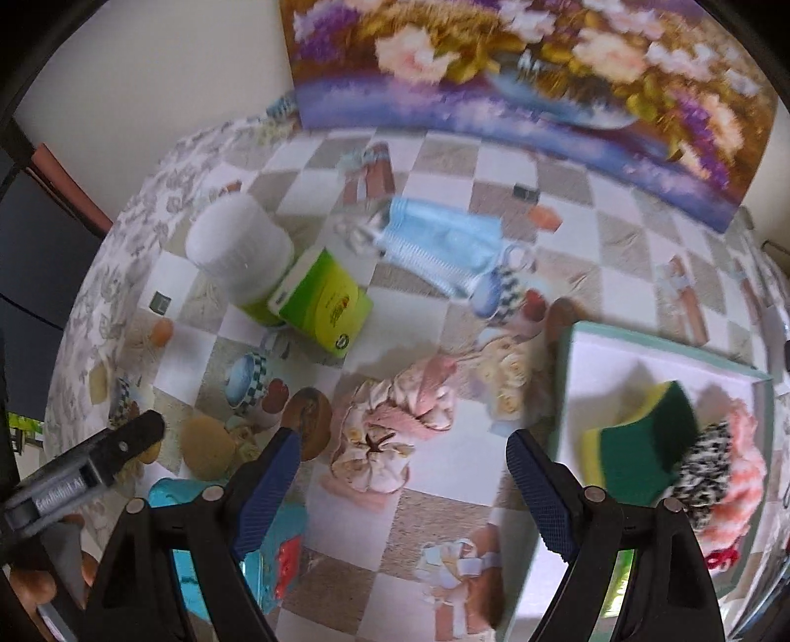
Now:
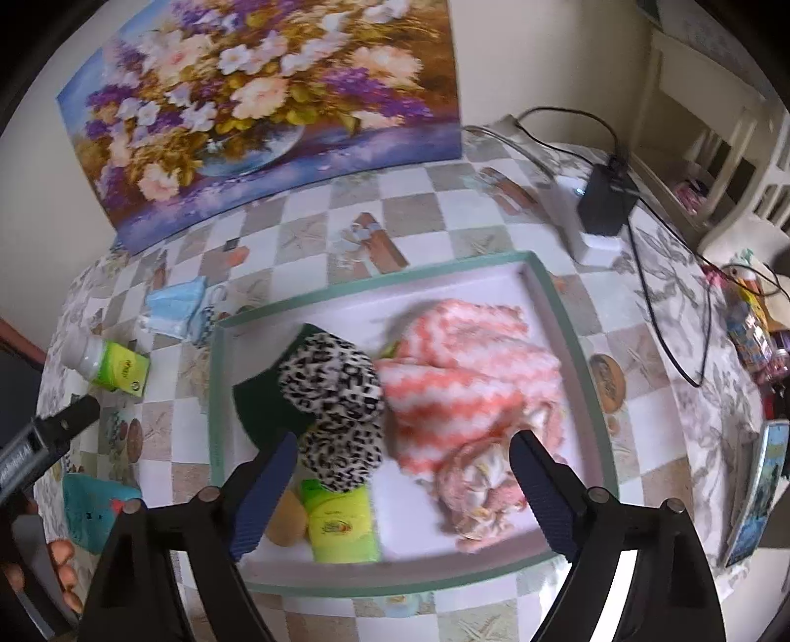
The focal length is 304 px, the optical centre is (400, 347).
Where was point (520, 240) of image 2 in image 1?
[756, 353]
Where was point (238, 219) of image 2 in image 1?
[523, 164]
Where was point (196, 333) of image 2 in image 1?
[482, 299]
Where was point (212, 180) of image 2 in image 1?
[500, 97]
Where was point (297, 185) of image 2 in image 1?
[593, 166]
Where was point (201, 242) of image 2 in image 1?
[462, 162]
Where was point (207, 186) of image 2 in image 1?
[488, 98]
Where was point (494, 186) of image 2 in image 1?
[743, 284]
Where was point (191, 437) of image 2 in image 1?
[461, 463]
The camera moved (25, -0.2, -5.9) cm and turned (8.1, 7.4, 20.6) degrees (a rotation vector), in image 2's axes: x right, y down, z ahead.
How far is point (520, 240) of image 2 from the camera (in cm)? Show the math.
In image 1: (756, 353)
Lens distortion: too large to triangulate
Depth ≈ 27.8 cm
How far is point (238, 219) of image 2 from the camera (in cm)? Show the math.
In image 1: (523, 164)
Lens distortion: too large to triangulate
Depth ≈ 35.3 cm
